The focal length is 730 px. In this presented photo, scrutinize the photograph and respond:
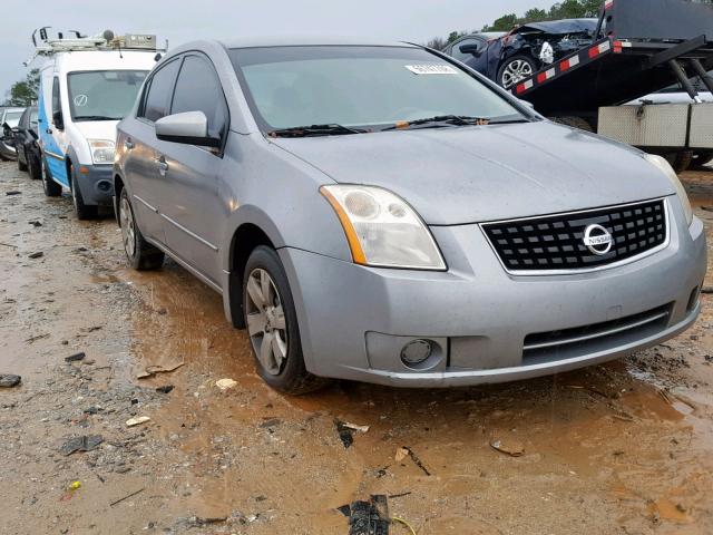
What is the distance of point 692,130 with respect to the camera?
7.94m

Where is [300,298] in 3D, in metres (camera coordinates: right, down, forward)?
(-0.22, 0.12, 2.91)

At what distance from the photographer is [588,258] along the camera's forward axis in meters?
2.77

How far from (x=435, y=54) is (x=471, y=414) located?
2.45 m

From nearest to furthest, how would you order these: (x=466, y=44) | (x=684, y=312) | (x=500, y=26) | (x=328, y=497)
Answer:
(x=328, y=497) → (x=684, y=312) → (x=466, y=44) → (x=500, y=26)

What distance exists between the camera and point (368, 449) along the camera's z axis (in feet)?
9.63

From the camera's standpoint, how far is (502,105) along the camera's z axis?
4.17 m

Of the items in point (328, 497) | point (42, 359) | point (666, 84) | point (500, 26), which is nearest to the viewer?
point (328, 497)

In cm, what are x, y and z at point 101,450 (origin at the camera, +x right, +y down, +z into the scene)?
(-104, 75, 298)

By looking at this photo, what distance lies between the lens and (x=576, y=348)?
286cm

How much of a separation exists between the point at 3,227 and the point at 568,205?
24.9 feet

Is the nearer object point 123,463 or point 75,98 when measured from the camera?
point 123,463

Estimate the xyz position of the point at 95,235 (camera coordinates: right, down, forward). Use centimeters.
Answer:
(-279, -34, 779)

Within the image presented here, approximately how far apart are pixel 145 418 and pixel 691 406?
2415 millimetres

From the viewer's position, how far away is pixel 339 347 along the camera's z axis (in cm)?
284

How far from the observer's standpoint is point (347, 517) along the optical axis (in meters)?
2.50

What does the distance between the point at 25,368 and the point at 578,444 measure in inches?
112

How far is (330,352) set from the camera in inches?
113

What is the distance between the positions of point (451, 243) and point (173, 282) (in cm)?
342

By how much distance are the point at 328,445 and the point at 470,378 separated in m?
0.67

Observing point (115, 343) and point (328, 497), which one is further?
point (115, 343)

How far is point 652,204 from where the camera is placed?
3.05 meters
